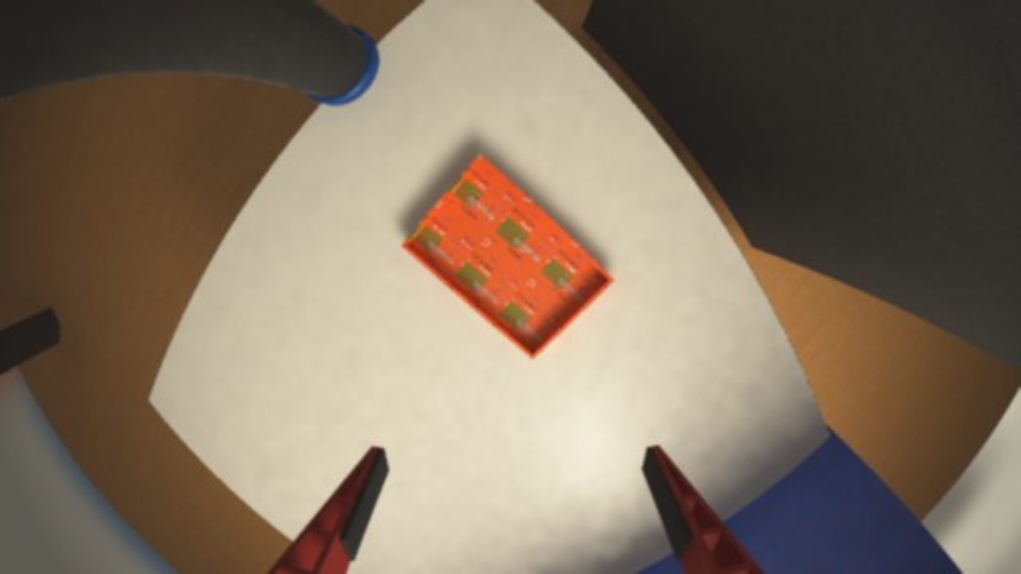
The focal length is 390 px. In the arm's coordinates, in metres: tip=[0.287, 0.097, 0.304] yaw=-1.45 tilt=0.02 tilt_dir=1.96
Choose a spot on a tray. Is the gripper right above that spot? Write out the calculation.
Tray: pixel (506, 259)
Going straight down, the gripper lands at: (519, 267)
Gap right in the image ~ -0.013 m
Gap up in the image ~ 0.010 m
Image right, in the arm's axes = (cos(yaw), sin(yaw)) = (cos(-1.45), sin(-1.45)) = (0.121, -0.993)
Image up, in the arm's axes = (-sin(yaw), cos(yaw)) = (0.993, 0.121)
Move = gap right * image right + gap up * image up = -0.013 * (0.121, -0.993) + 0.010 * (0.993, 0.121) = (0.008, 0.014) m
Target = tip + move = (0.287, 0.097) + (0.008, 0.014) = (0.295, 0.111) m
Length of the move = sqrt(0.008**2 + 0.014**2) = 0.016 m
Lined up (within 0.02 m)? 0.016 < 0.02, so yes
